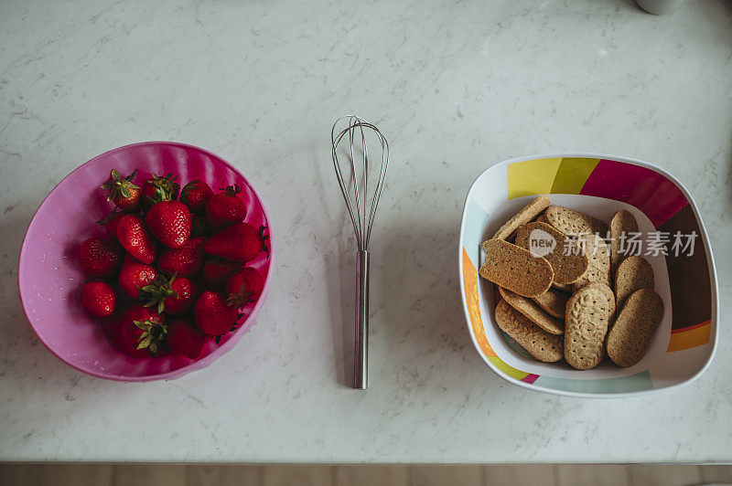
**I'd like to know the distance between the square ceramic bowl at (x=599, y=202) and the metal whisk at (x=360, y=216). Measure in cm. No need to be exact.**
It's about 22 cm.

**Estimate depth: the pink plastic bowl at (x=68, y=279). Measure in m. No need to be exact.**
Roughly 0.61 m.

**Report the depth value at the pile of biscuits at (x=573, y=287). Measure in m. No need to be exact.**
Around 0.61 m.

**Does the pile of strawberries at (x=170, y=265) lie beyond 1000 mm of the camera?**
Nope

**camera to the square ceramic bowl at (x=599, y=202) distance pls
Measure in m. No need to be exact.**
Somewhere near 0.64 m.

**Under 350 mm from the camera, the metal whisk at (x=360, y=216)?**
Nope

